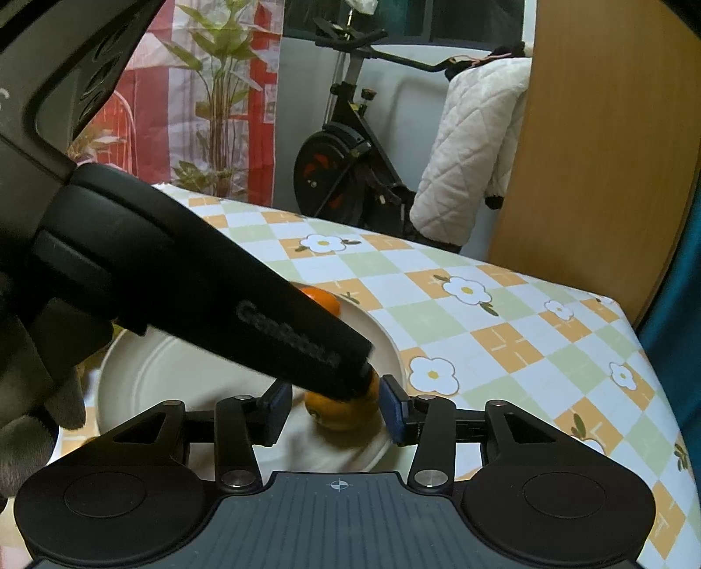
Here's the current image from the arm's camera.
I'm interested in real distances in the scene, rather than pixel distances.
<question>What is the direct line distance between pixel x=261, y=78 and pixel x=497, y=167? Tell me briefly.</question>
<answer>My estimate is 0.806 m.</answer>
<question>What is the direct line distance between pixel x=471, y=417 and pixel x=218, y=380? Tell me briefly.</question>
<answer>My estimate is 0.166 m.</answer>
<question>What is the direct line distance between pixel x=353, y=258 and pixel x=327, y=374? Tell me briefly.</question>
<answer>My estimate is 0.288 m.</answer>
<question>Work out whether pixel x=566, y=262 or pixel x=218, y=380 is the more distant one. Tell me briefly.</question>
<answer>Looks like pixel x=566, y=262.</answer>
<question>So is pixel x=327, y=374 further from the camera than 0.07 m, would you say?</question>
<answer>yes</answer>
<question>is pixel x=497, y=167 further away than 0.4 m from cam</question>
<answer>yes</answer>
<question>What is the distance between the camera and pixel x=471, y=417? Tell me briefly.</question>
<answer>About 0.088 m from the camera.</answer>
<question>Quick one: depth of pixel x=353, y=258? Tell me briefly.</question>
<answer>It's about 0.368 m away.</answer>
